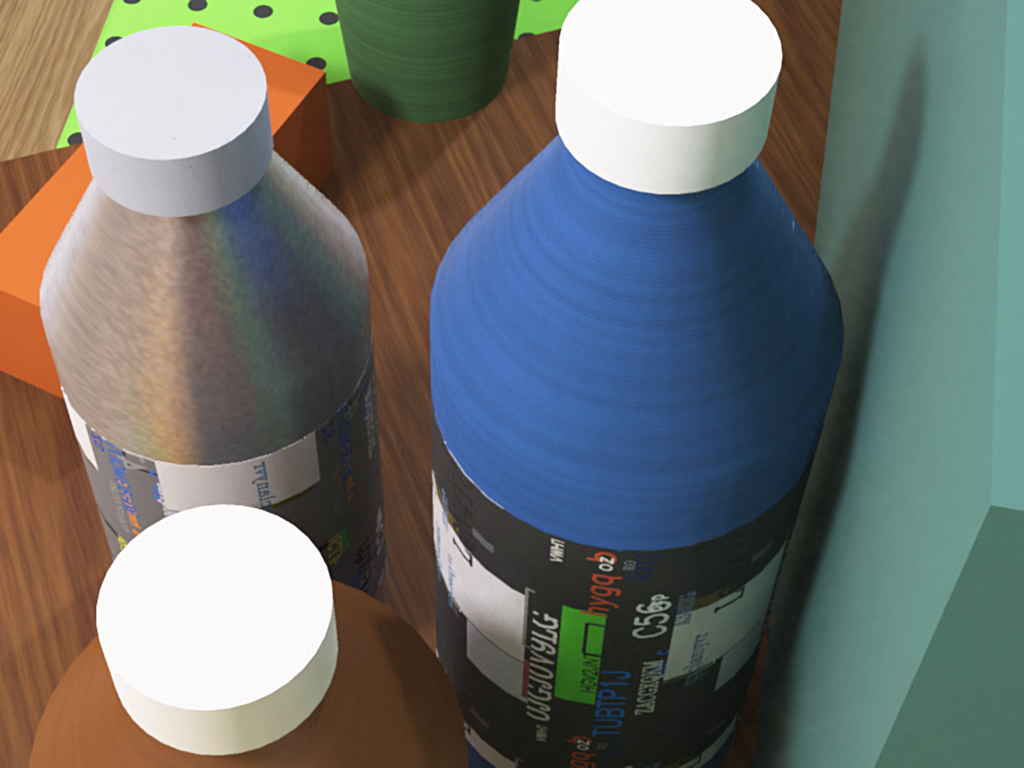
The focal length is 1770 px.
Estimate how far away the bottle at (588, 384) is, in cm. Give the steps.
Real size ≈ 6.4 cm
Endpoints: (431, 384), (834, 384)
Apparent size = 834 - 431 = 403 px
Distance from the camera = focal length · real size / apparent size = 1770 · 6.4 / 403 = 28.1 cm
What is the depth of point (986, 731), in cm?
19.0
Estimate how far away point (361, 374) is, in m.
0.323
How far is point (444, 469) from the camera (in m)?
0.298
